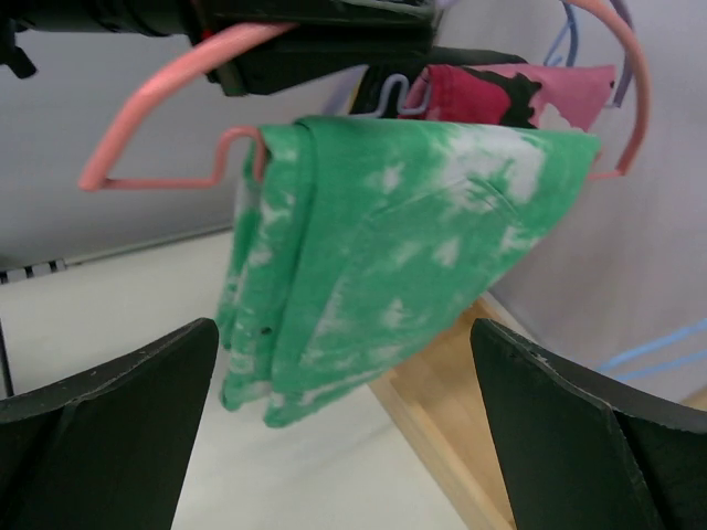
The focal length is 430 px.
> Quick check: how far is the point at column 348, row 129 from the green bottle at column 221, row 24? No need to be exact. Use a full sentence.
I can't answer that: there isn't a green bottle in the photo.
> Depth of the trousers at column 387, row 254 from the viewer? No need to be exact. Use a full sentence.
As far as I can tell, the trousers at column 387, row 254 are 278 mm from the camera.
